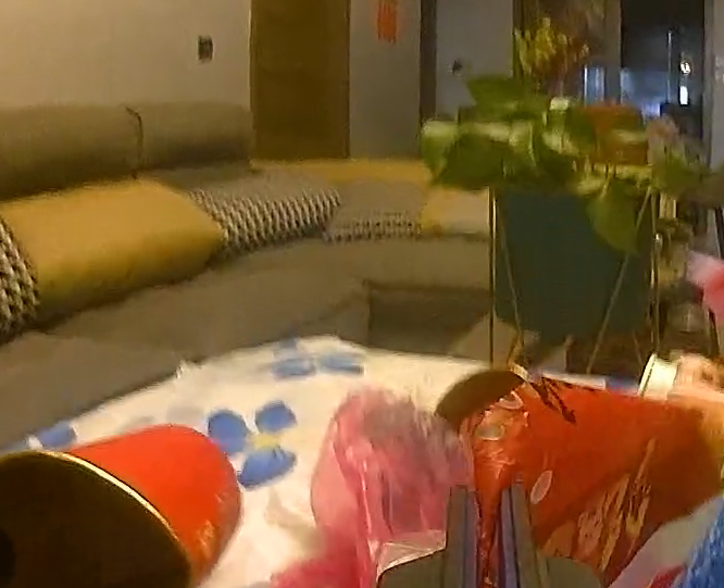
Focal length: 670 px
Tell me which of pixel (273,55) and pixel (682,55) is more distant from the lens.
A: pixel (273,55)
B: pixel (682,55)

B: pixel (682,55)

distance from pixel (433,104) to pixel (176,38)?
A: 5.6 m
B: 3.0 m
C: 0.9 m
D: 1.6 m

B: 3.0 m

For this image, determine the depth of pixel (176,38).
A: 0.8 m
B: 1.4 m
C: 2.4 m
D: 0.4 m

C: 2.4 m

